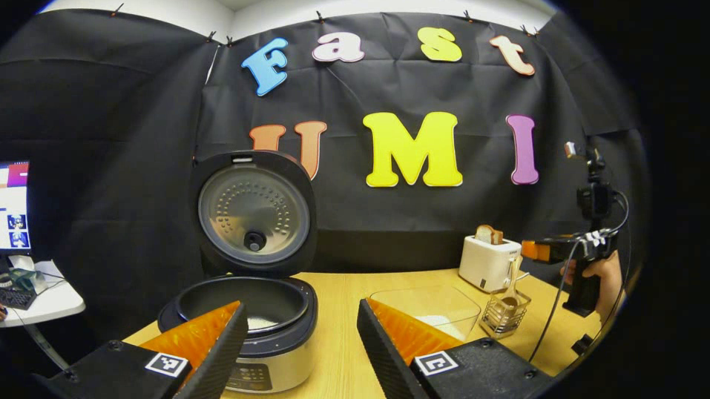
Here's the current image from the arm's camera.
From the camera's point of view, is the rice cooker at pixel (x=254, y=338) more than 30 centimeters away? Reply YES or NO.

NO

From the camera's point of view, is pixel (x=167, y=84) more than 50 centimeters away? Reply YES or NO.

YES

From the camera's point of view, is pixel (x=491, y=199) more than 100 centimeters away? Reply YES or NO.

NO

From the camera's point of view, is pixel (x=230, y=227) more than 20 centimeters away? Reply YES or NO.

YES

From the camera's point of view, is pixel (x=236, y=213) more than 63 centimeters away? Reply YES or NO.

NO

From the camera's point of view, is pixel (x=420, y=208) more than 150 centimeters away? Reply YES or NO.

NO

